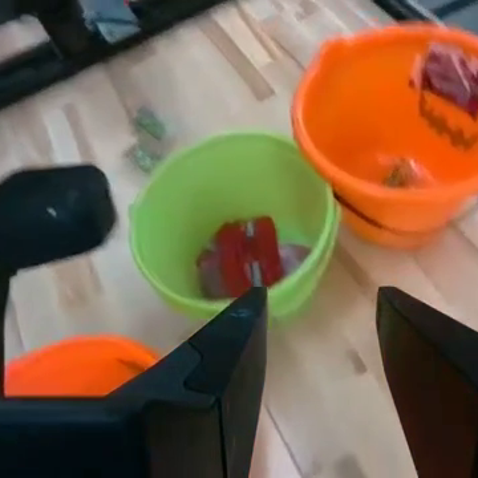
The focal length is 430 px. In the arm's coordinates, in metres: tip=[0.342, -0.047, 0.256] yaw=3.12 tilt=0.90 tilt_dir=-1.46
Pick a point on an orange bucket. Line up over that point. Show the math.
Orange bucket: at (375, 121)
Where the gripper would land: (365, 432)
Offset right in the image ~ 0.033 m
Offset up in the image ~ 0.262 m
Image right, in the arm's axes = (cos(yaw), sin(yaw)) = (cos(3.12), sin(3.12)) = (-1.000, 0.022)
Image up, in the arm's axes = (-sin(yaw), cos(yaw)) = (-0.022, -1.000)
Move = offset right * image right + offset up * image up = 0.033 * (-1.000, 0.022) + 0.262 * (-0.022, -1.000) = (-0.039, -0.261) m
Goal = tip + move = (0.342, -0.047) + (-0.039, -0.261) = (0.303, -0.308) m
Length of the move = sqrt((-0.039)**2 + (-0.261)**2) = 0.264 m
Lined up to begin with (within 0.02 m)? 0.264 >= 0.02, so no
